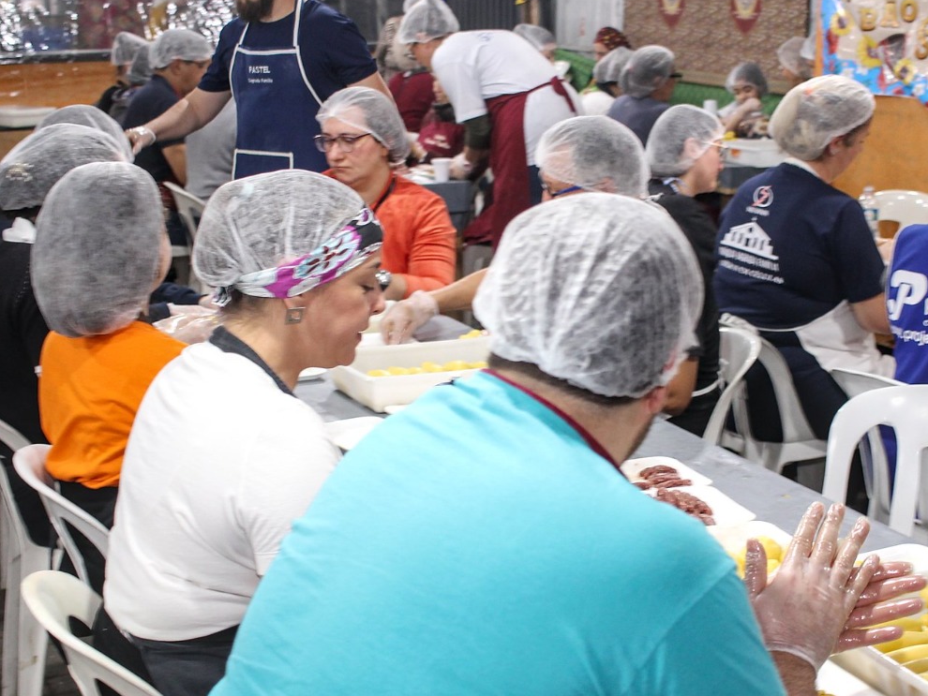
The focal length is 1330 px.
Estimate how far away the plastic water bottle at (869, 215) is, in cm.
698.4
